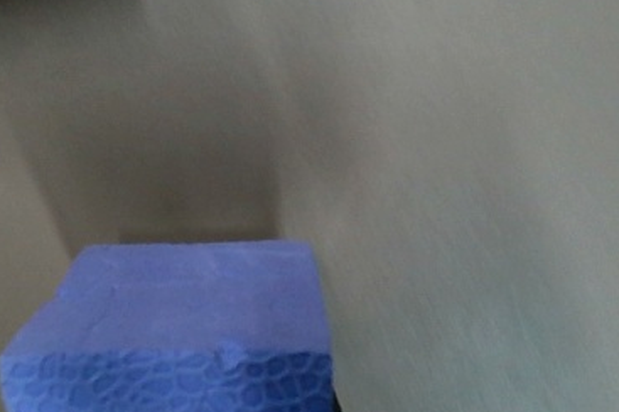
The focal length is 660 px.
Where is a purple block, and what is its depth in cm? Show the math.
Position in the image: (169, 385)
Opposite edges: (7, 408), (331, 405)
Apparent size = √((331 − 7)² + (408 − 405)²) = 324 px
Actual size ≈ 5.7 cm
Depth = focal length × actual size ÷ apparent size = 660 × 5.7 ÷ 324 = 11.6 cm
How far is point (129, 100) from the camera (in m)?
0.192
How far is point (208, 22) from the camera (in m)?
0.183
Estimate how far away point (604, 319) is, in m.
0.192
